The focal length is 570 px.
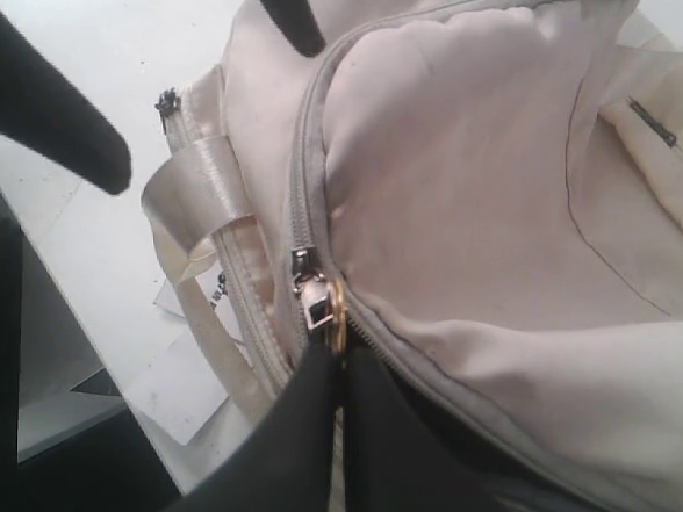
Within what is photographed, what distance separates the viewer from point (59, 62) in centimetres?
43.6

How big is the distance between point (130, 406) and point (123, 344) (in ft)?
0.130

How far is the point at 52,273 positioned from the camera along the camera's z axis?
1.244 feet

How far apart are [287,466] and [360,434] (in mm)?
14

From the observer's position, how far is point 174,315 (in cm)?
37.9

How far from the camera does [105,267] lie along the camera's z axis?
384 millimetres

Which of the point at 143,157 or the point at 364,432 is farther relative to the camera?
the point at 143,157

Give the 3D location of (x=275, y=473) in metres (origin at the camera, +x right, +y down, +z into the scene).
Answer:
(-0.008, 0.027, 0.073)

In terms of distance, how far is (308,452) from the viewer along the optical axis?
79 mm

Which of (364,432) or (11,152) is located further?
(11,152)

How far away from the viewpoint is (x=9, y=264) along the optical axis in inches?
15.27

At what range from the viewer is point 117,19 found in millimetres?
456

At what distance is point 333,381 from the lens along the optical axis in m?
0.101

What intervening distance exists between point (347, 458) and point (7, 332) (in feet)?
1.374

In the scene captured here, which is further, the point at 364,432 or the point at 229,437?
the point at 229,437

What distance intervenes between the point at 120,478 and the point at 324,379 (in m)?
0.638

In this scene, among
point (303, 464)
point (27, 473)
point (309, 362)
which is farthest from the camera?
point (27, 473)

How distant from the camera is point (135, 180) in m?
0.410

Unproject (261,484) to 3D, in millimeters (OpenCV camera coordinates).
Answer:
(-10, 28, 70)

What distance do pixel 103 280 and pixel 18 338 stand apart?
12.5 centimetres

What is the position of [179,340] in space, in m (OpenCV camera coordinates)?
(-0.104, 0.054, 0.371)

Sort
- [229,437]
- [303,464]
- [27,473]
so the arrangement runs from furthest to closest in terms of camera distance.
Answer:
[27,473] → [229,437] → [303,464]
